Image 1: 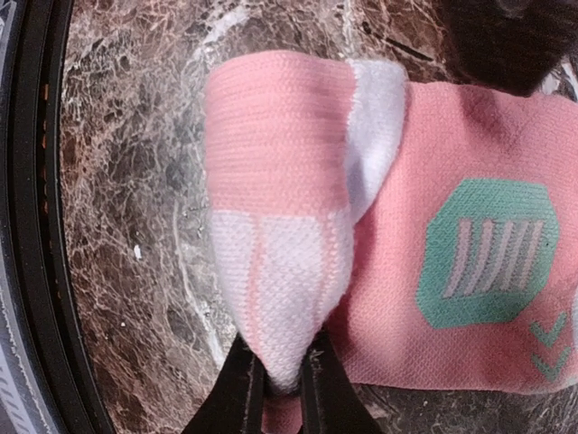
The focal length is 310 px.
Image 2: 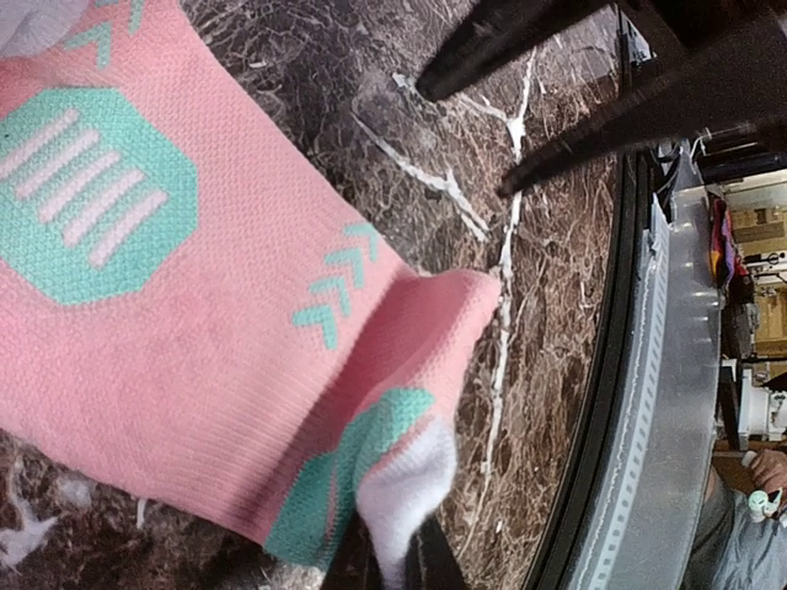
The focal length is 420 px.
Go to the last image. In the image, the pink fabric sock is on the left.
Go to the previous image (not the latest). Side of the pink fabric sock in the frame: right.
